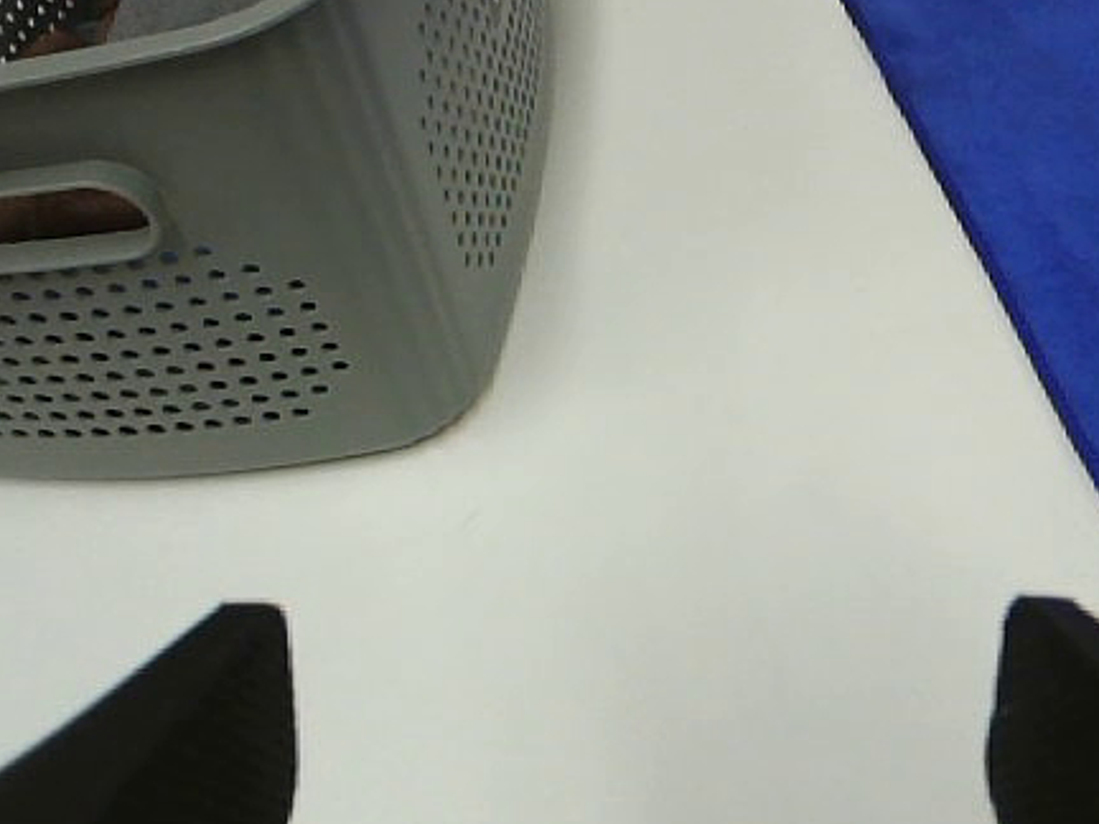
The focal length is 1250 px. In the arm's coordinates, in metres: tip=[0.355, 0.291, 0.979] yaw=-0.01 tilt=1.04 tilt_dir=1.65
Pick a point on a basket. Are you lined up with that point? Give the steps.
Basket: pixel (242, 237)
Where the gripper would land, going straight down: below the picture
Offset right in the picture: about -0.134 m
Offset up in the picture: about 0.207 m
Picture right, in the arm's axes = (cos(yaw), sin(yaw)) = (cos(-0.01), sin(-0.01)) = (1.000, -0.010)
Picture up, in the arm's axes = (-sin(yaw), cos(yaw)) = (0.010, 1.000)
Move = offset right * picture right + offset up * picture up = -0.134 * (1.000, -0.010) + 0.207 * (0.010, 1.000) = (-0.132, 0.208) m
Target = tip + move = (0.355, 0.291) + (-0.132, 0.208) = (0.223, 0.499) m
Length of the move = sqrt((-0.132)^2 + 0.208^2) = 0.246 m
Lined up (within 0.02 m)? 0.246 >= 0.02, so no
